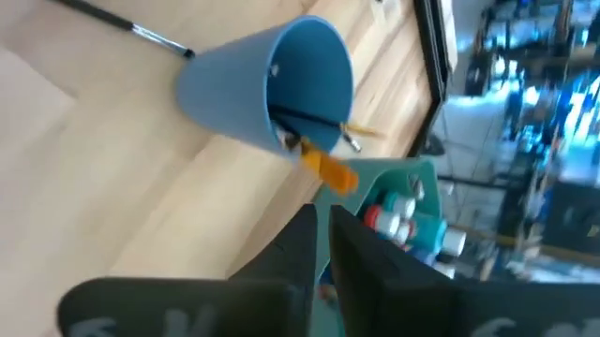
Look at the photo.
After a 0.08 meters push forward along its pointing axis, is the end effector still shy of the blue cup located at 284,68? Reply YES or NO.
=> YES
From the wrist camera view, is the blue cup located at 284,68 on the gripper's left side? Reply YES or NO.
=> YES
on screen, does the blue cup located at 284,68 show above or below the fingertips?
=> above
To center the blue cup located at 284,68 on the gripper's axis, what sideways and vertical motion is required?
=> left 0.020 meters, up 0.047 meters
